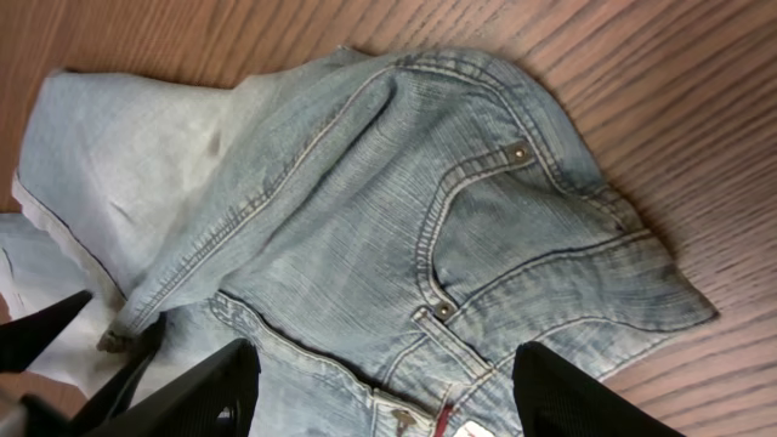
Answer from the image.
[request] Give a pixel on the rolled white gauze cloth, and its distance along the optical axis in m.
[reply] I can't see the rolled white gauze cloth here.
[request] Where in the image can you see the shorts?
[reply] (401,208)
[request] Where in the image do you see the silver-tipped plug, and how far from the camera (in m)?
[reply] I can't find the silver-tipped plug in this picture.
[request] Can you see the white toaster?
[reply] nope
